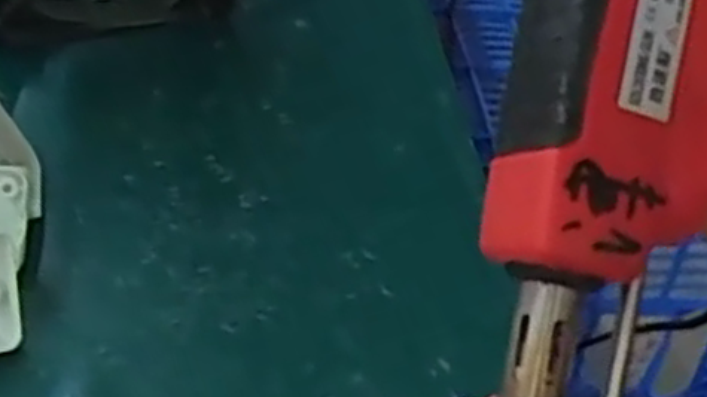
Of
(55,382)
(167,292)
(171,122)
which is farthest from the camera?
(171,122)

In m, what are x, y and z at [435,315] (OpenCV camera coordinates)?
(0.028, 0.040, 0.358)

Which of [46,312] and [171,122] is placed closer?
[46,312]

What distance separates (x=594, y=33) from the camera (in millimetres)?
200

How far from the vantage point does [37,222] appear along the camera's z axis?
37.2cm

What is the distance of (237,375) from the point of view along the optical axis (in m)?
0.327

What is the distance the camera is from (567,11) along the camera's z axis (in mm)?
203

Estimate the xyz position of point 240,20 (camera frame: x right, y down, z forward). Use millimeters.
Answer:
(-56, -89, 510)

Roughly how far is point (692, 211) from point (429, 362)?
0.473 ft

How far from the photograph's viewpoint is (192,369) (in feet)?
1.074

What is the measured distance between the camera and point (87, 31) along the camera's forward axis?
1.579 ft

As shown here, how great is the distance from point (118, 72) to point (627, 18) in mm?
315

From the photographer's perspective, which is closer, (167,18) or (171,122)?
(171,122)

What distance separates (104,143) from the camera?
0.418m

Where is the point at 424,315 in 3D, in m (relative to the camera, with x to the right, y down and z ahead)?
(0.024, 0.040, 0.356)

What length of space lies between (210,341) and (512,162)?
6.29 inches

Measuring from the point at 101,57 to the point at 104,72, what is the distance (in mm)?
11

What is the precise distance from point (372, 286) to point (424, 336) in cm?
2.8

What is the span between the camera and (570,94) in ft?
0.652

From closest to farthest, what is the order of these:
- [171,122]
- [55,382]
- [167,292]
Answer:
1. [55,382]
2. [167,292]
3. [171,122]

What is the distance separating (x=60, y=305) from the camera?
34.7cm

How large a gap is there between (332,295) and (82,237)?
0.312 ft

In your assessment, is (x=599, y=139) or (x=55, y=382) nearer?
(x=599, y=139)
